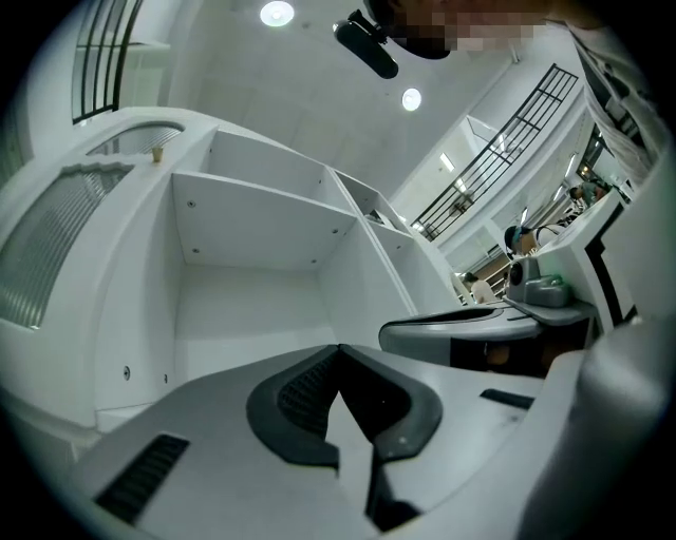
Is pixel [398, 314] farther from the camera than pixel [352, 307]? no
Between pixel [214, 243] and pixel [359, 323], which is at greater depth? pixel [359, 323]
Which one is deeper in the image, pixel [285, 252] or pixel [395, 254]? pixel [395, 254]
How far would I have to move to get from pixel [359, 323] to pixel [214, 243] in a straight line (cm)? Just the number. 35.3
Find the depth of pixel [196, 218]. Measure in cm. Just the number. 21.6
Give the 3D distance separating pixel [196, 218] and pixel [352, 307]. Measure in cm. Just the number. 36.5
